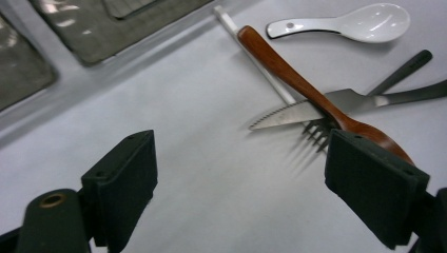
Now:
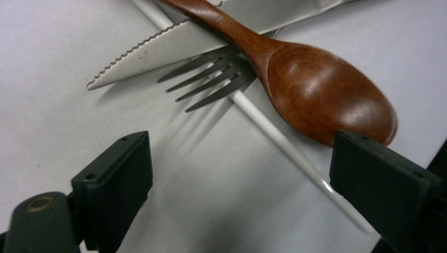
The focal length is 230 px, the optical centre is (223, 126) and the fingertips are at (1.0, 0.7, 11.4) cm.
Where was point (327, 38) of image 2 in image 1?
[376, 121]
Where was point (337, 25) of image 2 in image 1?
[383, 115]
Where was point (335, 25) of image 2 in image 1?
[382, 115]
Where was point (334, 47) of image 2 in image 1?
[381, 128]
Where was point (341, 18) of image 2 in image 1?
[385, 111]
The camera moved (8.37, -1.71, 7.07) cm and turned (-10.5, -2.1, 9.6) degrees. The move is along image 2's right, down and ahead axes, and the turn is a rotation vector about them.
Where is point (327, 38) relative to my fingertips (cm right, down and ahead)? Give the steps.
Same point in image 1: (376, 121)
Lens distortion: small
With the camera's turn undone = (376, 121) rotated by (10.5, 2.1, -9.6) degrees = (387, 50)
Shift in x = 387 - 327 = 60 px
Pixels from centre = 387 - 223 = 164 px
Depth = (focal length · move right - pixels from centre · move ahead) / shift = (230 · 8.37 - 164 · 7.07) / 60 = (1925.1 - 1159.48) / 60 = 765.62 / 60 = 12.8 cm
Right of the camera = (x - centre x) · depth / focal length = (327 - 223) · 12.8 / 230 = 5.8 cm
Down from the camera = (y - centre y) · depth / focal length = (38 - 126) · 12.8 / 230 = -4.9 cm
Offset = (right, down, depth) - fingertips = (5.8, -4.9, 12.8) - (1.0, 0.7, 11.4) = (4.8, -5.6, 1.4) cm
If I closed now, would that point be between the fingertips? no
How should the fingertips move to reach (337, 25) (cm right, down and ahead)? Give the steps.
Same point in image 1: (383, 115)
Lens distortion: small
With the camera's turn undone = (383, 115) rotated by (10.5, 2.1, -9.6) degrees = (394, 42)
Shift in x = 394 - 337 = 57 px
Pixels from centre = 394 - 223 = 171 px
Depth = (focal length · move right - pixels from centre · move ahead) / shift = (230 · 8.37 - 171 · 7.07) / 57 = (1925.1 - 1208.97) / 57 = 716.13 / 57 = 12.6 cm
Right of the camera ≈ 6.4 cm
Down from the camera ≈ -5.6 cm
Offset = (right, down, depth) - fingertips = (6.4, -5.6, 12.6) - (1.0, 0.7, 11.4) = (5.4, -6.3, 1.2) cm
If I closed now, would that point be between the fingertips? no
